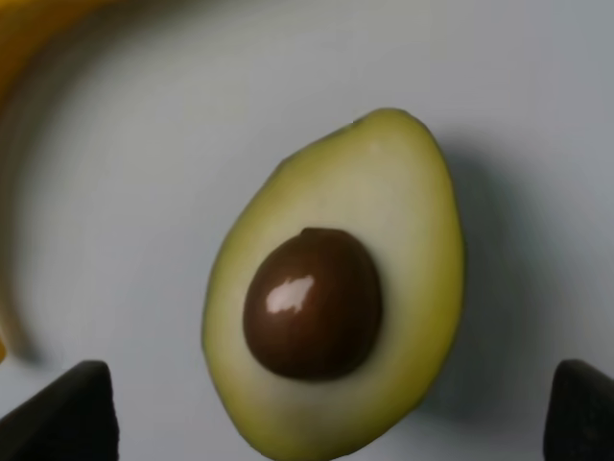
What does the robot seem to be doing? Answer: Reaching to pick up the avocado
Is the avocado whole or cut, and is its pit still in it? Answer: The avocado is a cut half with its pit still in place.
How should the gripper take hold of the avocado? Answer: Grip it gently by its outer sides, keeping the fingers off the brown center.
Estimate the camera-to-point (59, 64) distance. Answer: 0.180m
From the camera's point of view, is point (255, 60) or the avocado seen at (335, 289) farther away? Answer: point (255, 60)
